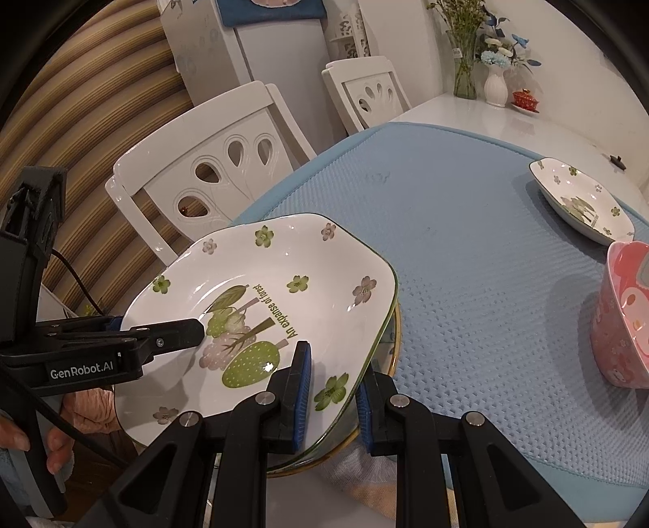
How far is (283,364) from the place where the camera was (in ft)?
0.429

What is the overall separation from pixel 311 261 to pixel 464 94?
95.7 cm

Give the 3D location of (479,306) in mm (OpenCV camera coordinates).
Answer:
(116, 14, 164)

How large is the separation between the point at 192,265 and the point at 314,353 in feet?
0.425

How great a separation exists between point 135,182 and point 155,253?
10.9 cm

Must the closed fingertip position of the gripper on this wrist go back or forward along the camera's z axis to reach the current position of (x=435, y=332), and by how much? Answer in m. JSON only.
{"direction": "forward", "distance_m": 0.033}

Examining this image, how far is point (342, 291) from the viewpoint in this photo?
0.147 meters

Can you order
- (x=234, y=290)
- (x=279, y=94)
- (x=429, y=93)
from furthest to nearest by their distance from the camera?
(x=429, y=93) > (x=279, y=94) > (x=234, y=290)

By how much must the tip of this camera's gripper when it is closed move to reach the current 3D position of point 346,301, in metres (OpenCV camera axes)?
(0.010, -0.029, 0.012)

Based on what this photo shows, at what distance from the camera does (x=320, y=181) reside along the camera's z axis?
305mm

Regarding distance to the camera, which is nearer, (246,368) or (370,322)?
(370,322)

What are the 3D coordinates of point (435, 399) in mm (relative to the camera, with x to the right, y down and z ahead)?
(68, 70, 135)

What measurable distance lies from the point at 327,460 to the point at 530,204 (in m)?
0.335

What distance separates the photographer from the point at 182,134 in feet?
0.904

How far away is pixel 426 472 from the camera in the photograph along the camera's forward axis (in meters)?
0.045

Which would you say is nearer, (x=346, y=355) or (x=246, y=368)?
(x=346, y=355)

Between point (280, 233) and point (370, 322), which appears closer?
point (370, 322)

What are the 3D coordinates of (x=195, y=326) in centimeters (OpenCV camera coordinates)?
(-8.6, 2.6, 14.6)

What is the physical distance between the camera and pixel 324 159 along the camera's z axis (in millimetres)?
340

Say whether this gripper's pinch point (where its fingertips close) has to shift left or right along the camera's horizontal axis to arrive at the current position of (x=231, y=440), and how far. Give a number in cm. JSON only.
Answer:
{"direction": "left", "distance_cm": 2.8}

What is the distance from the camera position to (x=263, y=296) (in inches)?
6.66

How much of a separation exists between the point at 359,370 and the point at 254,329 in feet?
0.274

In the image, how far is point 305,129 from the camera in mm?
953

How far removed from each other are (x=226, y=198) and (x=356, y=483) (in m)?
0.406

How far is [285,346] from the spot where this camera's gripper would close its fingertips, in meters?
0.027

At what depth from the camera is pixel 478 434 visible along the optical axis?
54 mm

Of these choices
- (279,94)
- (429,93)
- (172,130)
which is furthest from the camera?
(429,93)
